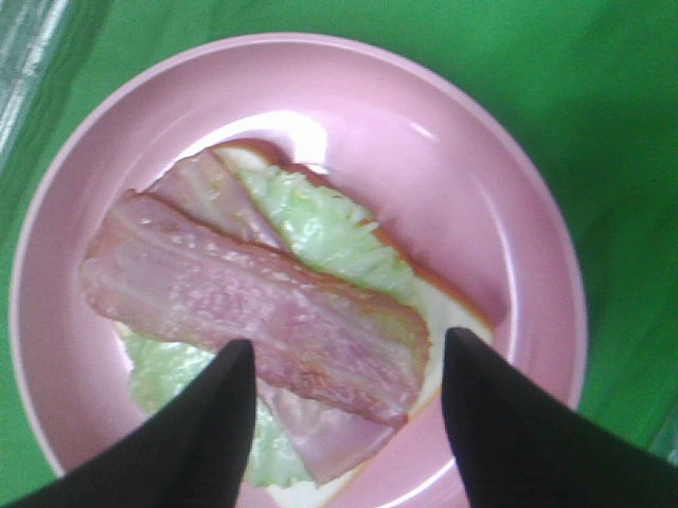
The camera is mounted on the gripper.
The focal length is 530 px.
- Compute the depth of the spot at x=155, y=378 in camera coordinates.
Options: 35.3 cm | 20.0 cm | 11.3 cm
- 20.0 cm
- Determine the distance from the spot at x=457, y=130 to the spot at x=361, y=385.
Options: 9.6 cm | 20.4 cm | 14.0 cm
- 9.6 cm
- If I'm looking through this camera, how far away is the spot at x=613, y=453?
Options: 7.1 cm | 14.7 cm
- 7.1 cm
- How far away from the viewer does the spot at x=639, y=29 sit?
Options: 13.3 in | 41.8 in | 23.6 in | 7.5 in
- 7.5 in
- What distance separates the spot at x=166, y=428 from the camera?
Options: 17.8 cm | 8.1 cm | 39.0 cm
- 8.1 cm
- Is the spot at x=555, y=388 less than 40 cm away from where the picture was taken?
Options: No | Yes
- Yes
